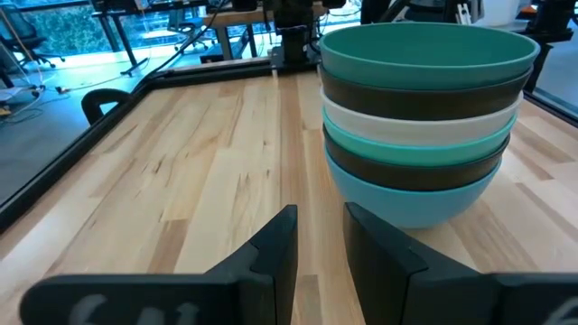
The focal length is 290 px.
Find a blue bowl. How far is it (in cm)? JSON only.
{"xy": [410, 208], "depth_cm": 21.7}
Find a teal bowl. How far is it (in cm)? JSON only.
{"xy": [398, 55], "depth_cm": 28.1}
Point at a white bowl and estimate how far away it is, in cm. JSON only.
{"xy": [402, 132], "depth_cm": 18.7}
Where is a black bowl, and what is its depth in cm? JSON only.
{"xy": [418, 105], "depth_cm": 17.5}
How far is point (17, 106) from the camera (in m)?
3.621
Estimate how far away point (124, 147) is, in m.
0.483
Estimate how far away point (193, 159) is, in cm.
42.7
